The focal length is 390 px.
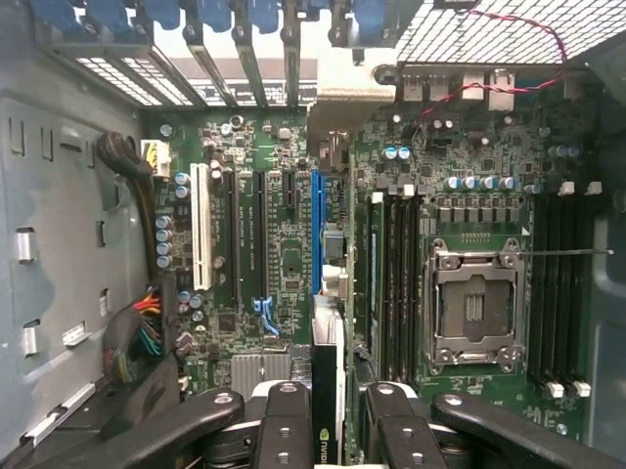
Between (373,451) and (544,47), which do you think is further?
(544,47)

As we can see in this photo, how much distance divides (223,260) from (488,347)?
0.204 meters

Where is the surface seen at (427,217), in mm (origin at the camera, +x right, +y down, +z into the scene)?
(84, -16, 279)

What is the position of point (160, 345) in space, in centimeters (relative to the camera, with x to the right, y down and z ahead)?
(-10.1, 7.1, 25.5)

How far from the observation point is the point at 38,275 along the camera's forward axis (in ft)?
0.527

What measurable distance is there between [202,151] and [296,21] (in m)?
0.134

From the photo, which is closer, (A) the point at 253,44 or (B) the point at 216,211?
(A) the point at 253,44

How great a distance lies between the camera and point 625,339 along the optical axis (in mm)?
263

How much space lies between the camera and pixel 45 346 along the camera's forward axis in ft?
0.540

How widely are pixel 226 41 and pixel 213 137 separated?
0.362 ft

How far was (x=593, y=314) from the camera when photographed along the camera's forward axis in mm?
287

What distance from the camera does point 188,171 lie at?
0.269m

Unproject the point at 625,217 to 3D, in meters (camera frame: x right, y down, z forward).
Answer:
(0.217, -0.015, 0.264)

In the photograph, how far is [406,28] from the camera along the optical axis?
0.571ft

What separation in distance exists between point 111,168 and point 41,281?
2.90 inches

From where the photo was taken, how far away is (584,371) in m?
0.289

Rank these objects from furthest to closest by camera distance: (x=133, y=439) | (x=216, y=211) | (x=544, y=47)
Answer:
(x=216, y=211)
(x=544, y=47)
(x=133, y=439)

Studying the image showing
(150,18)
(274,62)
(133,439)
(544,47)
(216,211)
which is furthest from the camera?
(216,211)

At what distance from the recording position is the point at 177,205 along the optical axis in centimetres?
27.0

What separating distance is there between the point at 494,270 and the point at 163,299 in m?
0.233

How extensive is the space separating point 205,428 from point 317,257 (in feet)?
0.622

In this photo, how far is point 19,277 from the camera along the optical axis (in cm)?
14.9

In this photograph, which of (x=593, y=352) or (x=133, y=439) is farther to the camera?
(x=593, y=352)
